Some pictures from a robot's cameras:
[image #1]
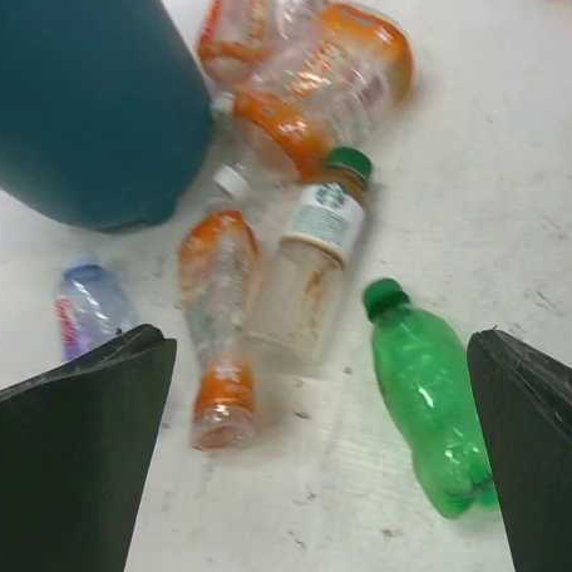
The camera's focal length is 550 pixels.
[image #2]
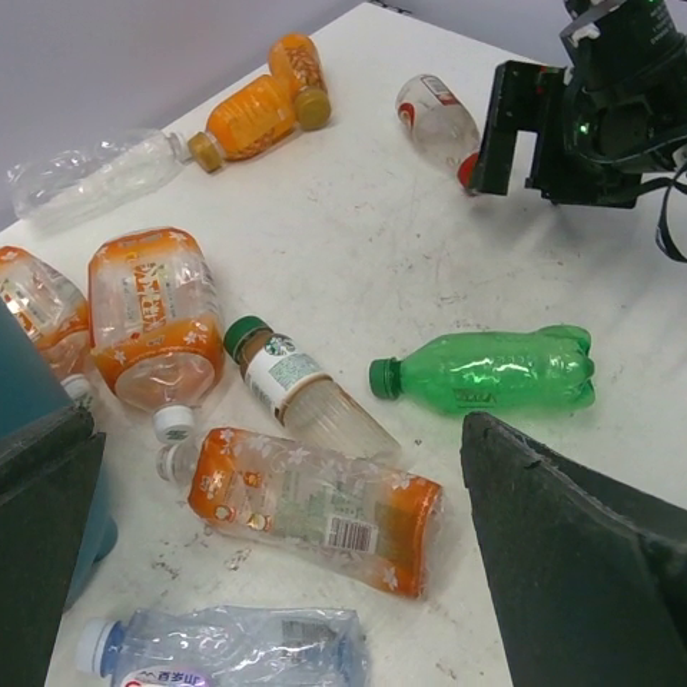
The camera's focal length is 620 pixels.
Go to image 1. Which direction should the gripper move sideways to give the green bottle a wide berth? left
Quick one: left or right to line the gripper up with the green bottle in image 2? right
